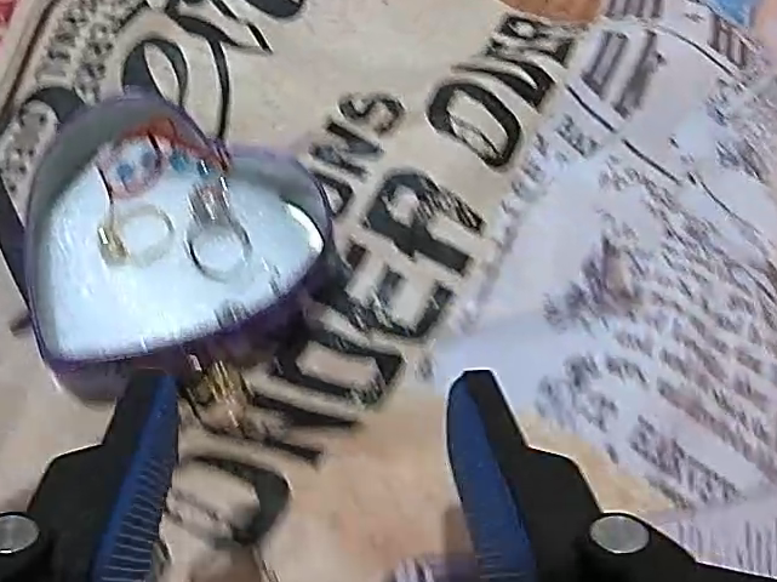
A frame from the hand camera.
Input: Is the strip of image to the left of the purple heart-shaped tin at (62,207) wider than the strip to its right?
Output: no
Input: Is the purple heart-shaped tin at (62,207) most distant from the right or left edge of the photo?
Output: right
